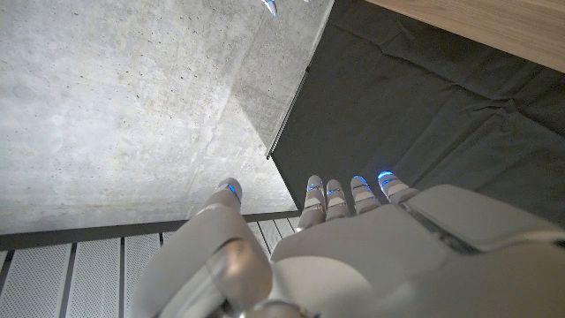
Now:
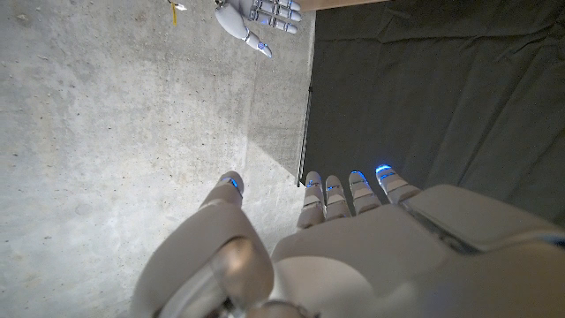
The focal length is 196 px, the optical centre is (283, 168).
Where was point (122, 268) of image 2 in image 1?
[58, 171]
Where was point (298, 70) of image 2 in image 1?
[302, 44]
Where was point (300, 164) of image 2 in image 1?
[275, 139]
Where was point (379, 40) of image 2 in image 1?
[381, 49]
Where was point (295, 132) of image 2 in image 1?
[280, 105]
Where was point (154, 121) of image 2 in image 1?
[133, 30]
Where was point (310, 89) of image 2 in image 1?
[307, 69]
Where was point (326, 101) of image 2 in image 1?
[317, 87]
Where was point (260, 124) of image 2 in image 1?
[248, 83]
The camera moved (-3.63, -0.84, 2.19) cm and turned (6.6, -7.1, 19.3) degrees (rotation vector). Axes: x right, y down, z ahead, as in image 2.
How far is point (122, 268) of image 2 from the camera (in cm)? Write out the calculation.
In image 1: (58, 171)
Lens distortion: small, but non-square pixels can throw off triangulation
Depth by eye ≈ 94.4 cm
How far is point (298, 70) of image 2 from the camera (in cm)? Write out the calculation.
In image 1: (302, 44)
Lens distortion: small, but non-square pixels can throw off triangulation
Depth by eye ≈ 103.7 cm
